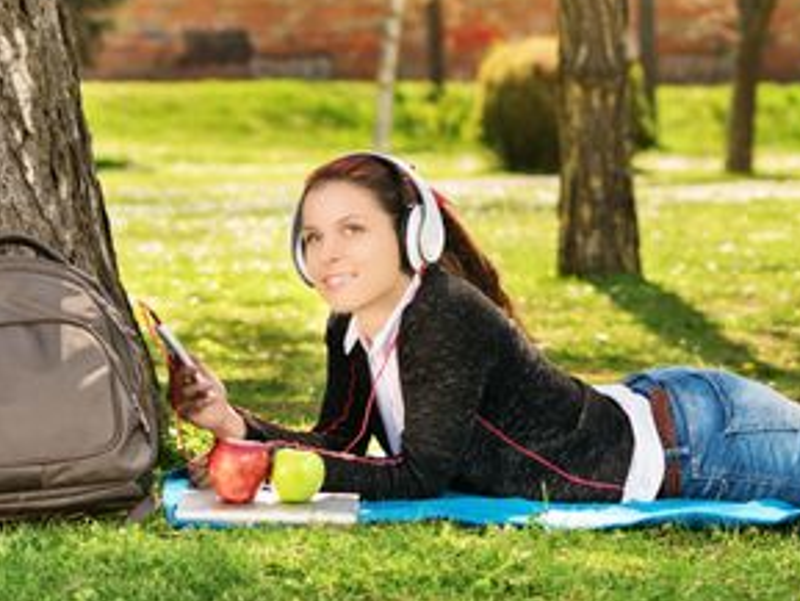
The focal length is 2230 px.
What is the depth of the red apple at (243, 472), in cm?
587.9
